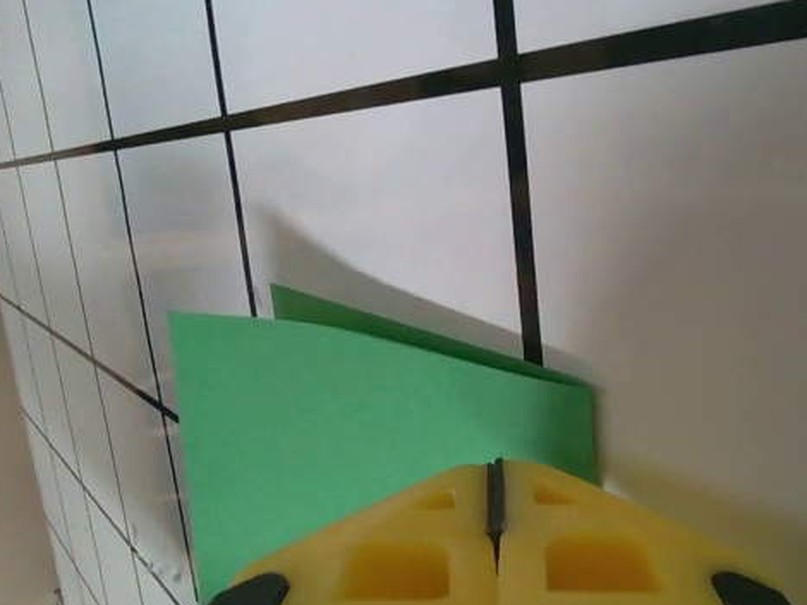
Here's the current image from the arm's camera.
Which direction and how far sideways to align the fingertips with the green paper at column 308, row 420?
3.7 cm to the left.
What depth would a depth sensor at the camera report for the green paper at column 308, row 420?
13.7 cm.
